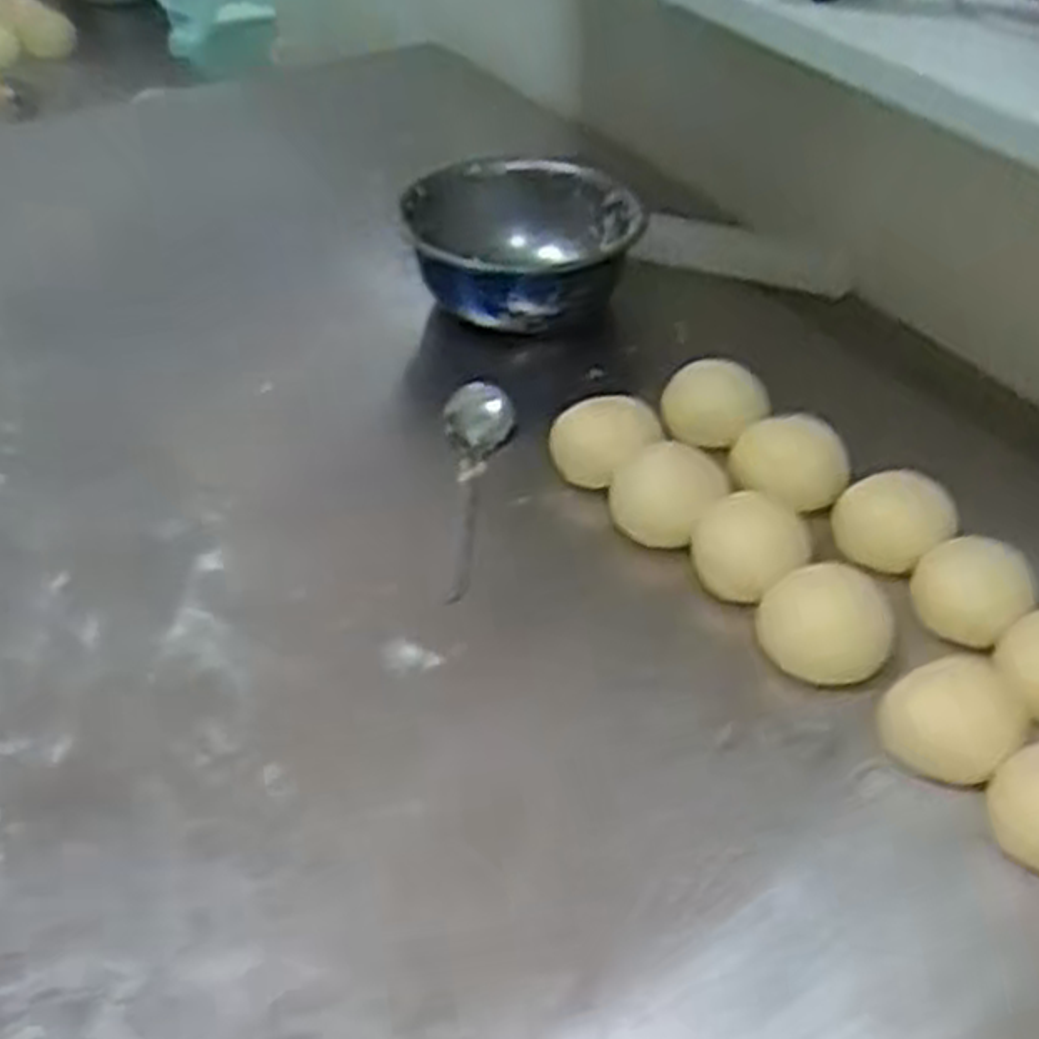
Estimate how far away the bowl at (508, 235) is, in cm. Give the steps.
Endpoints: (401, 218), (647, 218)
True span ~ 16.7 cm
Apparent span = 647 - 401 = 246 px
Focal length ~ 1260 px
Depth = focal length * true span / apparent span = 1260 * 16.7 / 246 = 85.5 cm
